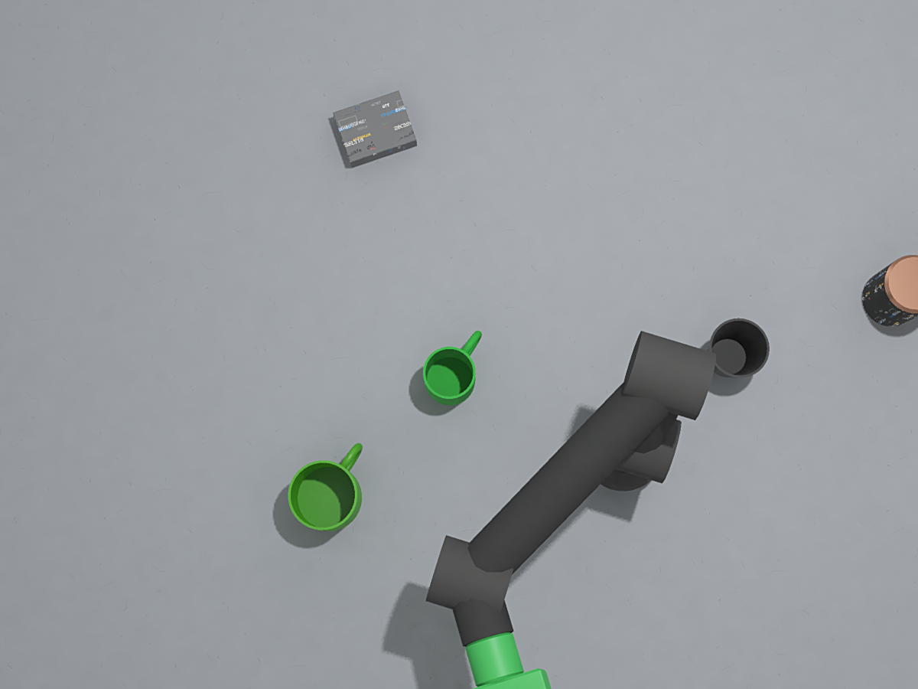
the cup @ <739, 348> depth estimate = 1.87 m
distance from camera to the can @ <893, 292> = 1.77 m
real distance the can @ <893, 292> to the mug @ <451, 373> = 0.56 m
the box @ <375, 128> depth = 1.89 m
range to the mug @ <451, 373> = 1.86 m
